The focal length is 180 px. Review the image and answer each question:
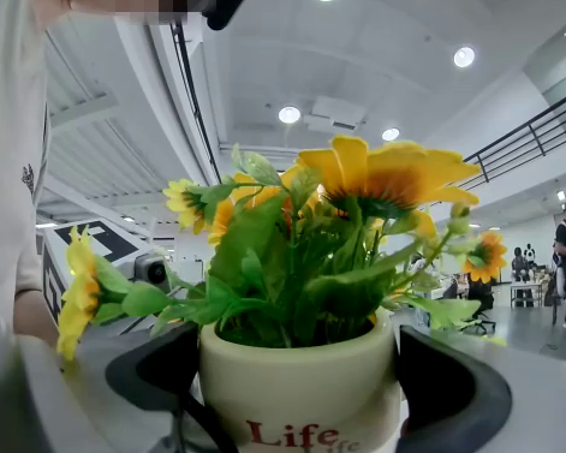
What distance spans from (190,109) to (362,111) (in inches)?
166.82

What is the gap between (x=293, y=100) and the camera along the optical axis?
413.3 centimetres

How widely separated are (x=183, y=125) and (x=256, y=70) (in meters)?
2.978

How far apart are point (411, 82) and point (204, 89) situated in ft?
15.483

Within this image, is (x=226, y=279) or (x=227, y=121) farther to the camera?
(x=227, y=121)

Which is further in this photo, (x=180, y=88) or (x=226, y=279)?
(x=180, y=88)

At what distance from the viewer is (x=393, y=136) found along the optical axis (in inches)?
178.60

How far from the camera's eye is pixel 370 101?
3.884m

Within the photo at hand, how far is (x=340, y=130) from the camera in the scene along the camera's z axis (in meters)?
4.514

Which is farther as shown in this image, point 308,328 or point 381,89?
point 381,89

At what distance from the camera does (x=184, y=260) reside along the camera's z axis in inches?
157.19

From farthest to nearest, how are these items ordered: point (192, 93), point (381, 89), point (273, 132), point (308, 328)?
point (273, 132) → point (381, 89) → point (192, 93) → point (308, 328)

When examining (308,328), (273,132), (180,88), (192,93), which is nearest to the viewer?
(308,328)

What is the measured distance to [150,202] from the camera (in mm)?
2721

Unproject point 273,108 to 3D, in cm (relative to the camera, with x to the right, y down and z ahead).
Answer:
(-29.2, -313.8, 440.0)

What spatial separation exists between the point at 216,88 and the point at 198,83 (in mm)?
689

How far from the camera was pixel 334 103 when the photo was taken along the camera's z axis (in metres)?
3.981

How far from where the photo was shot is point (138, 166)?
6.710 ft

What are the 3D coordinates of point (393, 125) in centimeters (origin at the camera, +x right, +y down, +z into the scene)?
(314.0, -298.2, 435.9)

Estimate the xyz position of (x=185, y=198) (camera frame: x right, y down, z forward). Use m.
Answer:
(-0.066, -0.019, 0.117)

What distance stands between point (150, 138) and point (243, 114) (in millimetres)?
3738

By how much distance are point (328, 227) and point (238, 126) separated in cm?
577.0

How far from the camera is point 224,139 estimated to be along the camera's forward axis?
4.899 metres
